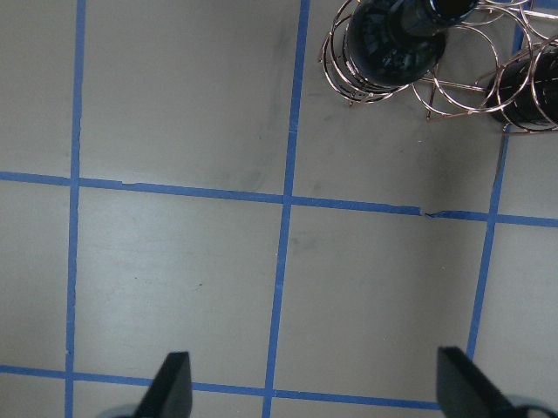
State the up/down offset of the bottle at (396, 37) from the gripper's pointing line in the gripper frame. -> Estimate: 0.161 m up.
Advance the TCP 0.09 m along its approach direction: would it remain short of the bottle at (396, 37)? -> yes
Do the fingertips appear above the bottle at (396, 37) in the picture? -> No.
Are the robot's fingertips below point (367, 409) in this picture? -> No.
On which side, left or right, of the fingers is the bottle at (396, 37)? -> My answer: right.
